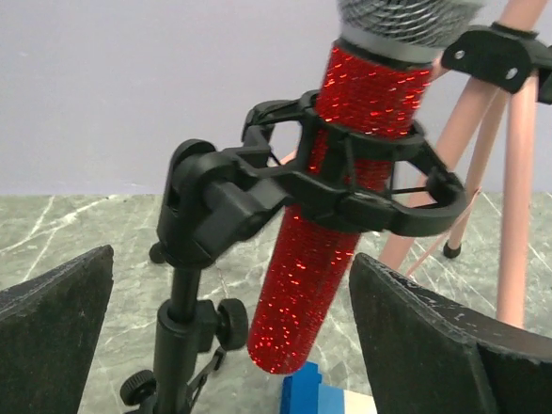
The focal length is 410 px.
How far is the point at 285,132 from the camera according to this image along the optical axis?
0.512 m

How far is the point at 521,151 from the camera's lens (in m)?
0.236

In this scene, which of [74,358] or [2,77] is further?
[2,77]

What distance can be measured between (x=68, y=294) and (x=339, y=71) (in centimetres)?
11.7

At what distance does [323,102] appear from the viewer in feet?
0.520

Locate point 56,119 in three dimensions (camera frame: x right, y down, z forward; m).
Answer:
(-0.231, -0.092, 0.411)

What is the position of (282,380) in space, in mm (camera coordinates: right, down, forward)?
(5, 141, 328)

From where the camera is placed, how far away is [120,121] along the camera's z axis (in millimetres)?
436

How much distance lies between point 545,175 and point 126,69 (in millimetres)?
725

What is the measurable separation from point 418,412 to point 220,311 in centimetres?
9.7

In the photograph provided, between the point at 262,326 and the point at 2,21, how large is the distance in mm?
357

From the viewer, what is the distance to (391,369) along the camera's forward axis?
0.108 meters

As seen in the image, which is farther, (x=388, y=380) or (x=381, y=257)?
(x=381, y=257)

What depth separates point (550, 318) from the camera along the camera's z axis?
1.571ft

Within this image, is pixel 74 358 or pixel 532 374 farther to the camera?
pixel 74 358

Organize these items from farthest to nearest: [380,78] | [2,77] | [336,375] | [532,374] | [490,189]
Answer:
[490,189] → [2,77] → [336,375] → [380,78] → [532,374]

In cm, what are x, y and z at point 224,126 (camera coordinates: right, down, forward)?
(-6.3, -9.6, 48.4)

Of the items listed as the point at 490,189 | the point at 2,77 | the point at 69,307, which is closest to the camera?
the point at 69,307

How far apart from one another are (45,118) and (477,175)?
1.396 ft

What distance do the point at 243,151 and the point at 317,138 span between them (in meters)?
0.036

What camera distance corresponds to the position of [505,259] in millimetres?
238

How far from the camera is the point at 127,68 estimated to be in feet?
1.338

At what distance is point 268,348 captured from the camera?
0.753 feet
